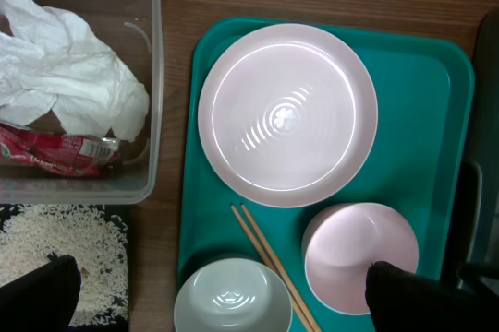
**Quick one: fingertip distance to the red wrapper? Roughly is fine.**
26 centimetres

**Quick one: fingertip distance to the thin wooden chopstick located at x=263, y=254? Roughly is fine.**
26 centimetres

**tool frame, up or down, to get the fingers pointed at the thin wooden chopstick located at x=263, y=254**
down

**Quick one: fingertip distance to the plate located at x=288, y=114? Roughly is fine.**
25 centimetres

